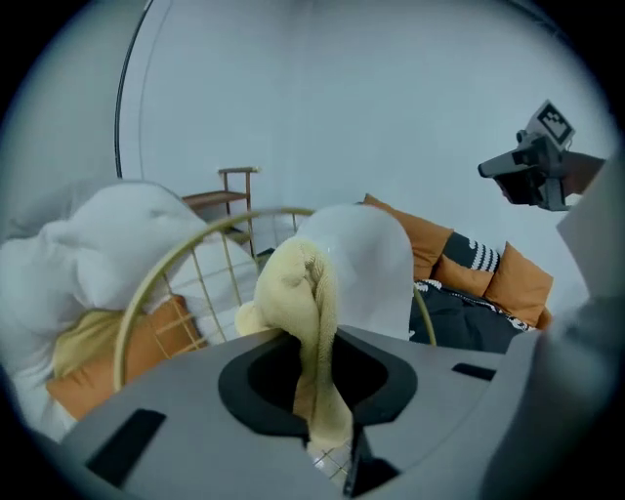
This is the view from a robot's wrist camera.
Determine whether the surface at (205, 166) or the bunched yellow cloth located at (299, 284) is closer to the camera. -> The bunched yellow cloth located at (299, 284)
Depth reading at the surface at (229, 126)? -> 0.662 meters
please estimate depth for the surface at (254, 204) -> 1.081 meters
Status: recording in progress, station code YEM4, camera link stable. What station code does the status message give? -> The station code is YEM4.
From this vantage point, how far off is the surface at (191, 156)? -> 0.577 meters
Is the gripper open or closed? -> The gripper is closed on the yellow cloth.
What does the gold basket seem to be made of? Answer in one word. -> Metal
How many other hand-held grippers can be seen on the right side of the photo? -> There is one other gripper on the right.
